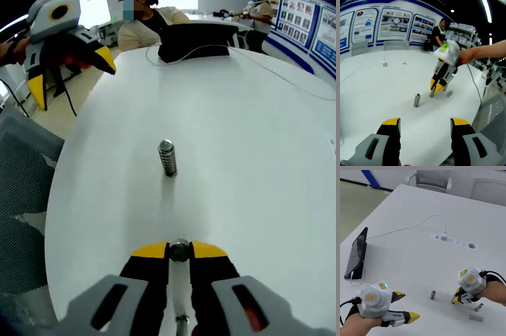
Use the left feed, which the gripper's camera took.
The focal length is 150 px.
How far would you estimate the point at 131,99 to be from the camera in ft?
0.862

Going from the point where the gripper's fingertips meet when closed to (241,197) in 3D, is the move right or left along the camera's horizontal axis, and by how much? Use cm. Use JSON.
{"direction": "right", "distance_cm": 7.4}

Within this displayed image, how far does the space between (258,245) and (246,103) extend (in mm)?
243

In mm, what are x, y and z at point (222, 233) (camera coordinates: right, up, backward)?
(59, -73, -144)

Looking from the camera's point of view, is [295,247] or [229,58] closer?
[295,247]

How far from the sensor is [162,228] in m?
0.154

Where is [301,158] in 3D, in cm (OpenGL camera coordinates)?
(22.3, 1.9, -17.0)

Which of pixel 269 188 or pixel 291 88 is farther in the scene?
pixel 291 88

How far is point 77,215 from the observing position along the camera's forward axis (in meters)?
0.169

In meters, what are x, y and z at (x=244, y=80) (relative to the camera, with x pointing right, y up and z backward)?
(0.178, 0.215, -0.273)

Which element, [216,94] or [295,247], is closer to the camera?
[295,247]

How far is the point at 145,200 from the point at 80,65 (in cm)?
22.5

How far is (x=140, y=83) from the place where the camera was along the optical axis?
0.290m

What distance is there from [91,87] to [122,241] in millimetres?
2470

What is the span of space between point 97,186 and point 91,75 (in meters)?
2.930

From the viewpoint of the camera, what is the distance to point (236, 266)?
0.406 ft

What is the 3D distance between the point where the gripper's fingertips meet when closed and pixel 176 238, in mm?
28

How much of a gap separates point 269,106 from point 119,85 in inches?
13.08

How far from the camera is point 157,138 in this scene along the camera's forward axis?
21.0 cm

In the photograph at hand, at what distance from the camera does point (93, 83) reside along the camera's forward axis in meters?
1.897

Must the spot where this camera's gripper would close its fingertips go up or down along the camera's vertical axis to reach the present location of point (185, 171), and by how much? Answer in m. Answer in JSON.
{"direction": "up", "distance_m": 0.062}

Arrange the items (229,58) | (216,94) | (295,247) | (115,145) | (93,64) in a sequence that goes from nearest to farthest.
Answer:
(295,247) → (93,64) → (115,145) → (216,94) → (229,58)

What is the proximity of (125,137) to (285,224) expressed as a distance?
0.260m

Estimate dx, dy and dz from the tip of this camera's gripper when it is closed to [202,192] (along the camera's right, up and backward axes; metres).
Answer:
(0.026, 0.038, -0.045)

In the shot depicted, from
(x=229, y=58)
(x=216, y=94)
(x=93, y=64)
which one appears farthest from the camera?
(x=229, y=58)

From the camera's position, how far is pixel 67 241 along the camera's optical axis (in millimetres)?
152

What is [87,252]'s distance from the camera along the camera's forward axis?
14.5cm
